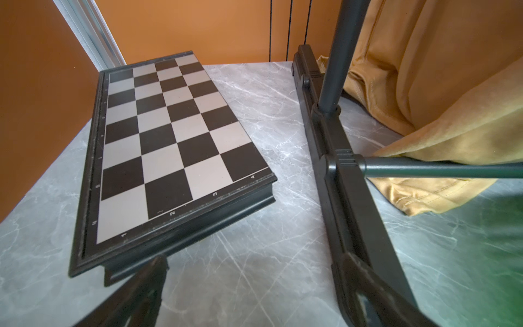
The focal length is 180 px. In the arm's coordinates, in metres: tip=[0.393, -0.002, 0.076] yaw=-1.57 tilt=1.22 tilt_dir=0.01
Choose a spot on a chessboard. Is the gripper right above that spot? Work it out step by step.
Chessboard: pixel (170, 142)
Spot straight below the gripper: (257, 289)
Gap right in the picture ≈ -0.092 m
Gap up in the picture ≈ 0.119 m
Picture right, in the arm's axes = (cos(yaw), sin(yaw)) = (cos(-1.57), sin(-1.57)) = (0.001, -1.000)
Picture up, in the arm's axes = (-sin(yaw), cos(yaw)) = (1.000, 0.001)
Move = gap right * picture right + gap up * picture up = -0.092 * (0.001, -1.000) + 0.119 * (1.000, 0.001) = (0.119, 0.092) m
Goal = tip + move = (0.393, -0.002) + (0.119, 0.092) = (0.512, 0.090) m
Distance to move = sqrt(0.119^2 + 0.092^2) = 0.150 m
Lined up (within 0.02 m)? 0.150 >= 0.02, so no
